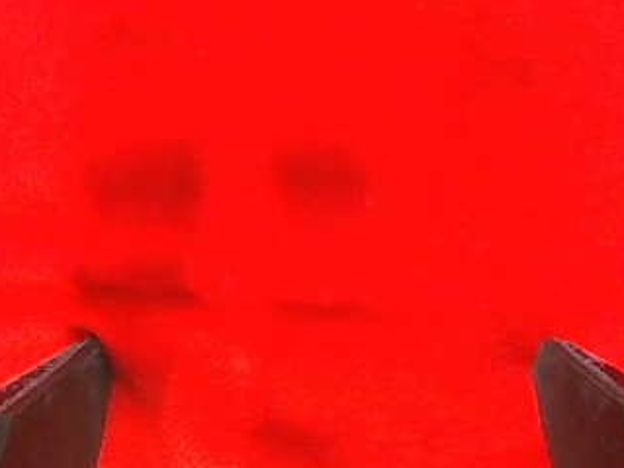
For this image, determine the depth of the point at column 302, row 386. Give it in millimeters. Leave out the unit.

151

Distance from the point at column 505, row 87 to the point at column 200, row 181 in millimeters? Leave out the unit.

59

how far is it the point at column 227, row 439 to the point at column 374, row 320
Give it in millimeters. Leave out the unit.

38

Work out how far the point at column 505, row 87 is from the camera's viewpoint. Give it in millimeters. Leave out the unit.

143

If I'm looking through this camera, how far away is the point at column 34, row 451 in millimeters? Leave out the unit.

111

the camera and the point at column 374, row 320 less than 80 mm apart? (Y/N)

N

How far from the camera would you say the point at column 227, row 439 is in millimeters? Leave out the unit.

152

